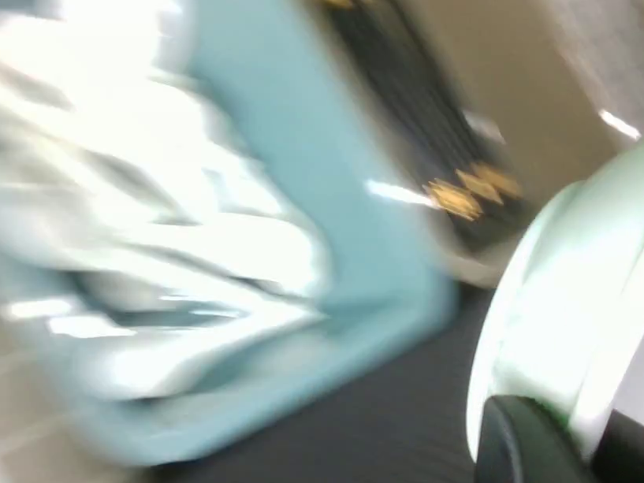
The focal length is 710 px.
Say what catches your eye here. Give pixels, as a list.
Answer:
- white plate [600, 273]

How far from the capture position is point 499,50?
22.50 inches

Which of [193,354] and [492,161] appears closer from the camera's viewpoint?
[193,354]

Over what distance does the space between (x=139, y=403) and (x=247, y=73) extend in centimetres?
20.5

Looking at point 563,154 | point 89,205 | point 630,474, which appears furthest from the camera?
point 563,154

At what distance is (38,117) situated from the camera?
13.75 inches

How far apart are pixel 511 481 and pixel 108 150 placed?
0.32 m

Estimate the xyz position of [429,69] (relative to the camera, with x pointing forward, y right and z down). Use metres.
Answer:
(0.574, 0.084, -0.136)

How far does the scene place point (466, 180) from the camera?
54.8 centimetres

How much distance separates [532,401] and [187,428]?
0.23m

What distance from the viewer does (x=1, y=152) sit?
1.111 feet

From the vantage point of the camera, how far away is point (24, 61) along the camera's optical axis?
36.0cm

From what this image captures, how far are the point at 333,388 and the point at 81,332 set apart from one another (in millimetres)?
155

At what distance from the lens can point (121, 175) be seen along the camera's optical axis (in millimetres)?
381

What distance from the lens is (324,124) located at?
40.8 centimetres

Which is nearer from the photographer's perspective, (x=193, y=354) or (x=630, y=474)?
(x=630, y=474)

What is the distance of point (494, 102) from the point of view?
1.917 ft

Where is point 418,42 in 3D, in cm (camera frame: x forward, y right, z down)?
(57.8, 7.6, -15.8)
